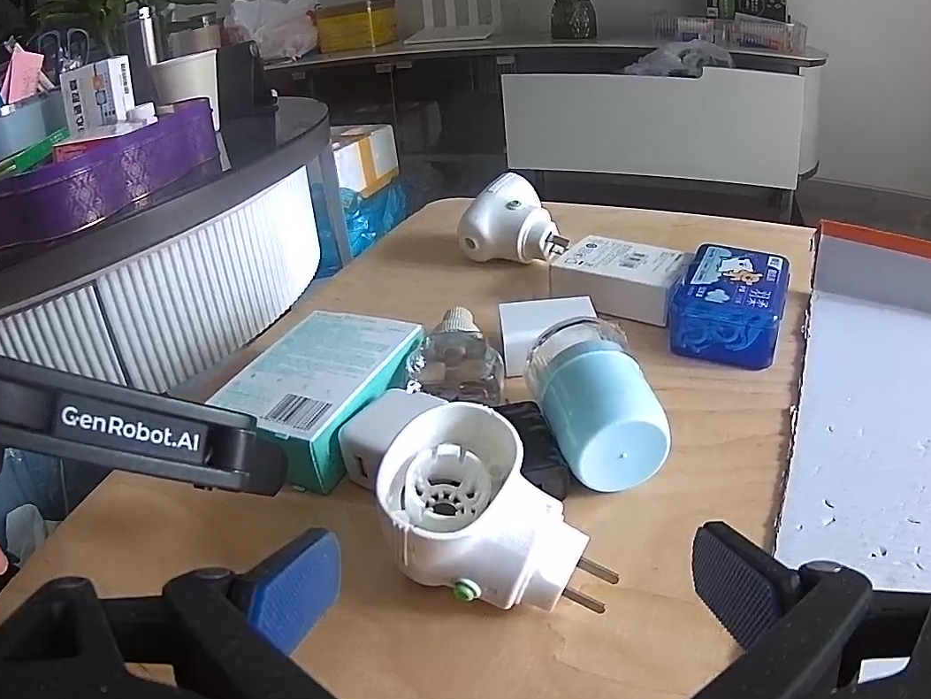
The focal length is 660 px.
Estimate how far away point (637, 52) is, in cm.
121.8
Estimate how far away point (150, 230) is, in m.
0.504
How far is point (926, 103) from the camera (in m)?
1.329
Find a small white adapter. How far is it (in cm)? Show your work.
Pixel: (469, 525)
Edge pixels: (407, 426), (531, 604)
Size in pixels = √((531 - 407)² + (604 - 426)²) = 217 px
Physical size ≈ 7.0 cm
Distance = focal length · physical size / size in pixels = 660 · 7.0 / 217 = 21.3 cm
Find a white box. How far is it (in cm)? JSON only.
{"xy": [95, 89], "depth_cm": 56.7}
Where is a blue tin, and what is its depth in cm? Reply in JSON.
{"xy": [729, 297], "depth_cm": 33.4}
